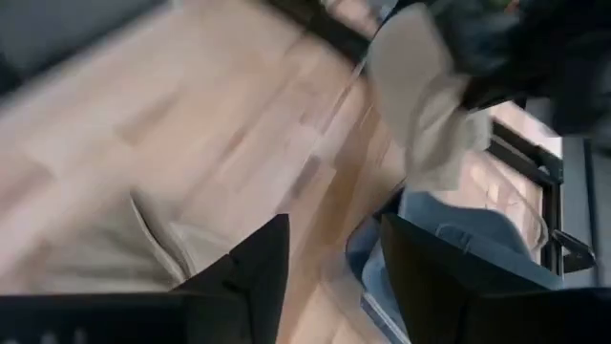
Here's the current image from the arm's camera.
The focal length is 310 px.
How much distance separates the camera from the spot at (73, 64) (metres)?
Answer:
0.386 m
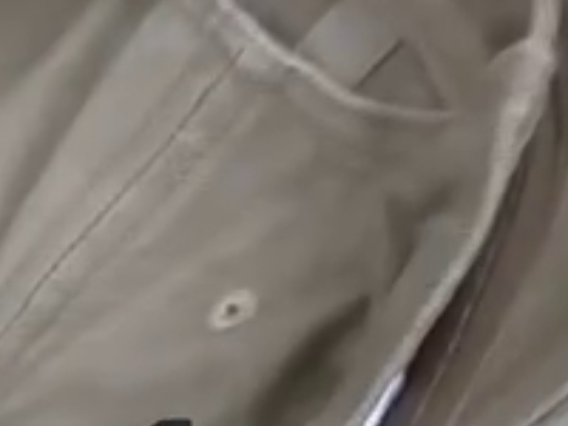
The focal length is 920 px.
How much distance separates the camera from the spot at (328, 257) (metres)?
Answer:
0.148 m
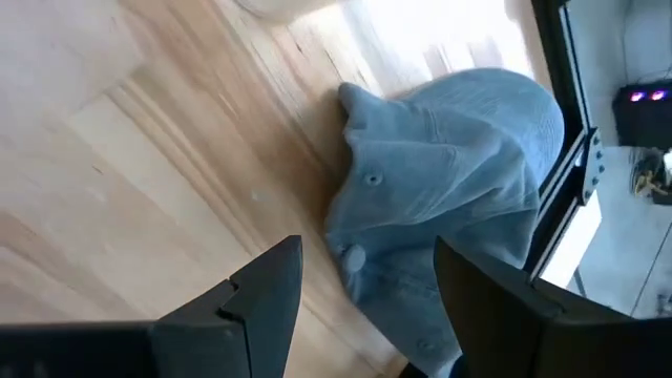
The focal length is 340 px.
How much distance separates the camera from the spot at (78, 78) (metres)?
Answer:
0.126 m
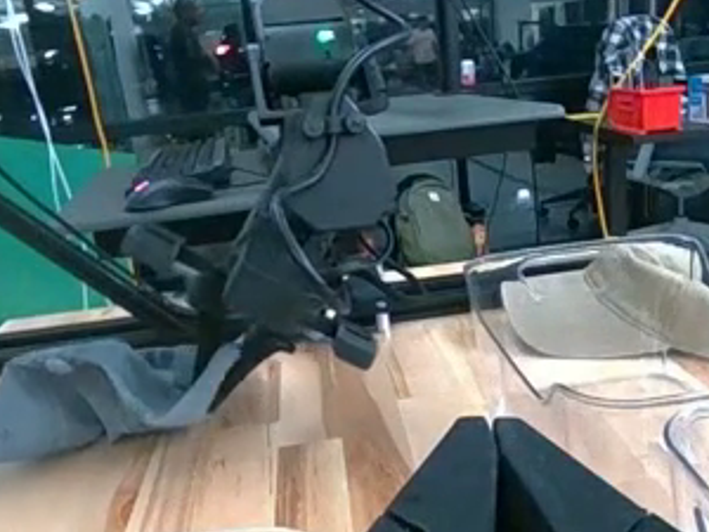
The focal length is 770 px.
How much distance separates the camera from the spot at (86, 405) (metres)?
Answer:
0.547 m
